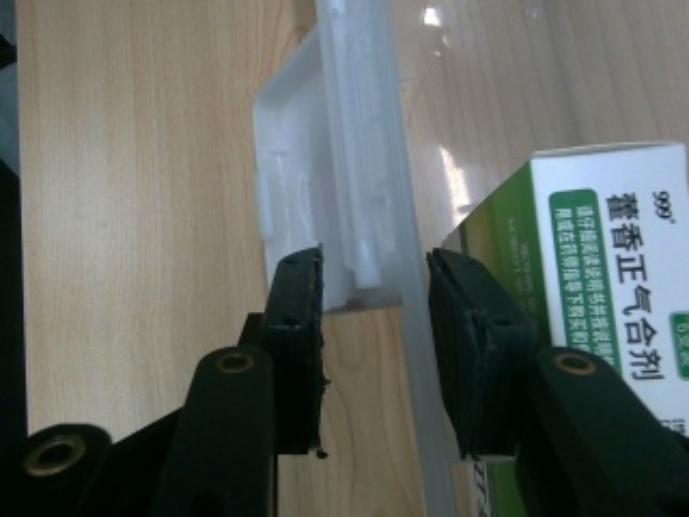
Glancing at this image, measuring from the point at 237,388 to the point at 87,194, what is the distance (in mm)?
163

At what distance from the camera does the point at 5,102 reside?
0.992 feet

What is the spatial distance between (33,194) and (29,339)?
0.195ft

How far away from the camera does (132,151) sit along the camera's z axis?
0.19 m

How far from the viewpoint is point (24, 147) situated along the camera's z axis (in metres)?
0.19

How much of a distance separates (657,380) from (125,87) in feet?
0.69

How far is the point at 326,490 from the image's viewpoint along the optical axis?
0.17 m

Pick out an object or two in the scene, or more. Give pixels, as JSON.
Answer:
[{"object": "white latch", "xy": [330, 194]}]

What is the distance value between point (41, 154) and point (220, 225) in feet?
0.28

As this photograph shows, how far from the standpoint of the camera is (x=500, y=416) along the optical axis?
0.239 feet

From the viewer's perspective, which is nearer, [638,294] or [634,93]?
[638,294]

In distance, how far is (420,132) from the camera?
0.19 m

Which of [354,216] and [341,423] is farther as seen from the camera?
[341,423]

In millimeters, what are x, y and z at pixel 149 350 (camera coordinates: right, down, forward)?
(-76, 36, 180)

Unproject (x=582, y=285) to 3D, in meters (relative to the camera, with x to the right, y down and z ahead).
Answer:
(0.043, 0.005, 0.084)

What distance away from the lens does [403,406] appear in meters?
0.17

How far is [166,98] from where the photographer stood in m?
0.20

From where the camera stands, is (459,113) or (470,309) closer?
(470,309)
